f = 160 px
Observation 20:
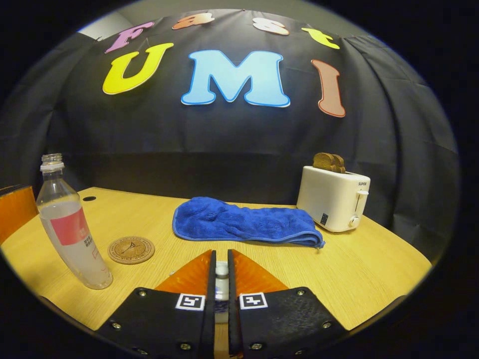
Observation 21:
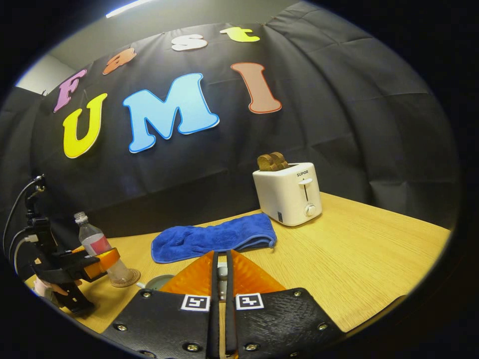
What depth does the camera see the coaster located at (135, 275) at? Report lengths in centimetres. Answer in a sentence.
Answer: That's 23.4 cm.
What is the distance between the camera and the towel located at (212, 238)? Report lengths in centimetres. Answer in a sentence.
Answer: It's 35.9 cm away.
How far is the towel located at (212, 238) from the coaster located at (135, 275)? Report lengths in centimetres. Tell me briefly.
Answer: Just about 21.8 cm.
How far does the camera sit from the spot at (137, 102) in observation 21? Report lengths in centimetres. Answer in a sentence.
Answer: It's 49.6 cm away.
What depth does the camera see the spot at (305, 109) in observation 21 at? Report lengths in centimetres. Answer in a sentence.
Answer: It's about 61.7 cm away.
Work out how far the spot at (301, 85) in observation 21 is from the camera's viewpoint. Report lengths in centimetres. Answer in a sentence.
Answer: It's 59.5 cm away.
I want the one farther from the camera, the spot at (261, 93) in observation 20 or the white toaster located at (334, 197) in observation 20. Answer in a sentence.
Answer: The spot at (261, 93) in observation 20, it's more distant.
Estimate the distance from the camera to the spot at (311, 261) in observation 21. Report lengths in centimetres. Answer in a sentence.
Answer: It's roughly 21.8 cm from the lens.
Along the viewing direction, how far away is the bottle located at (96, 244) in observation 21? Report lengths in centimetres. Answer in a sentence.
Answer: That's 17.5 cm.
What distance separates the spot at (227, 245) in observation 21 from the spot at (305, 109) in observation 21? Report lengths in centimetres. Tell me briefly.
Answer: 68.4 cm or so.
